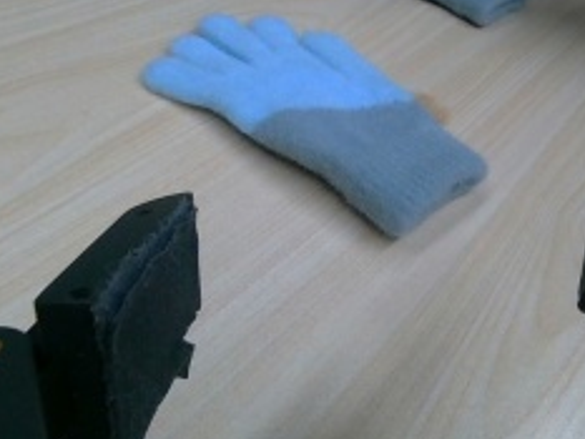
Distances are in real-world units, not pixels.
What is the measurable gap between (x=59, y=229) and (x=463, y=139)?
6.20 inches

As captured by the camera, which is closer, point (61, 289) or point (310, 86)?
point (61, 289)

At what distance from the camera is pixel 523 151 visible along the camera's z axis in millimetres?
226

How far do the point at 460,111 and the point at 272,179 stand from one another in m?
0.099

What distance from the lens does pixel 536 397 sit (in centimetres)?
15.5

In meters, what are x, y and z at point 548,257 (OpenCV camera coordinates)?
(0.093, 0.014, 0.190)

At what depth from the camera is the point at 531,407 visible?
0.501 feet

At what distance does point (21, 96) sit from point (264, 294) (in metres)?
0.118

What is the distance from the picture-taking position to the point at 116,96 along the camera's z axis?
21.2 cm

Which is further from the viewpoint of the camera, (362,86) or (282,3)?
(282,3)

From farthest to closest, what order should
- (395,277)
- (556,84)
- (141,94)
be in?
(556,84), (141,94), (395,277)

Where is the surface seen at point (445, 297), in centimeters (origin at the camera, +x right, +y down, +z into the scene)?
(5.0, 2.5, 17.3)

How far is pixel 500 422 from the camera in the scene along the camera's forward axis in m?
0.149

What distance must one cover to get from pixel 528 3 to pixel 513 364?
0.829 feet

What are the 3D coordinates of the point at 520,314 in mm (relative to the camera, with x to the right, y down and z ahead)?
(75, 31, 173)

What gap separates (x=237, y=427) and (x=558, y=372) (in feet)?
0.318

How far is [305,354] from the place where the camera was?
0.508ft

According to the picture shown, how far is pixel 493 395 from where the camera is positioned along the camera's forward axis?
0.505 feet

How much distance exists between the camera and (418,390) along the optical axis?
15.2cm

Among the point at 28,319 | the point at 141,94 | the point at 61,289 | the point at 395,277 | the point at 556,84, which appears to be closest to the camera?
the point at 61,289

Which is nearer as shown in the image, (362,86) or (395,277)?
(395,277)

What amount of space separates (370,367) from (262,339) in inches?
1.24

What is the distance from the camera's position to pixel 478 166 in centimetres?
19.6
